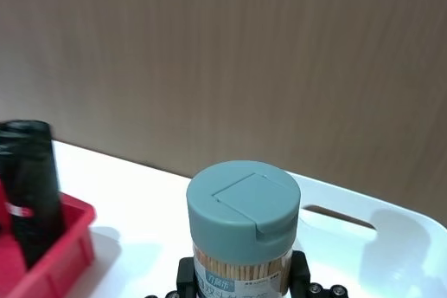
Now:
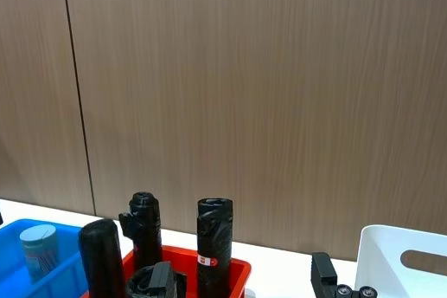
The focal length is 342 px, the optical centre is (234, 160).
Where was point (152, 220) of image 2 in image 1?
out of view
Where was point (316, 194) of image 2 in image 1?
[217, 112]
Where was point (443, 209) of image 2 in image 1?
[376, 149]
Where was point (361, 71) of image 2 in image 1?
out of view
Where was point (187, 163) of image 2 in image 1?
[52, 53]
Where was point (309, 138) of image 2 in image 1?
[208, 31]
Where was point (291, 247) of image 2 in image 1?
[191, 172]
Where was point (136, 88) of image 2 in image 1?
out of view
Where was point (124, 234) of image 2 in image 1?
out of view
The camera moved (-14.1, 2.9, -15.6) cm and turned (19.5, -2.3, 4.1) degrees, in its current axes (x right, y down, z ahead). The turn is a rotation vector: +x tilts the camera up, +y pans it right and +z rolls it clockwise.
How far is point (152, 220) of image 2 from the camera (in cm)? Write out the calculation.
Match in image 1: out of view, so can't triangulate
Depth by eye ~ 45.0 cm
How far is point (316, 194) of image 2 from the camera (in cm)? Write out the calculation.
Match in image 1: (217, 112)
Lens distortion: small
With the camera's turn undone = (217, 112) rotated by (-19.5, 2.3, -4.1) degrees = (232, 230)
Shift in x = 232 - 316 = -84 px
Pixels from centre = 232 - 234 = -2 px
Depth = (focal length * move right - pixels from centre * move ahead) / shift = (342 * (-14.1) - (-2) * (-15.6)) / (-84) = (-4822.2 - 31.2) / (-84) = -4853.4 / (-84) = 57.8 cm
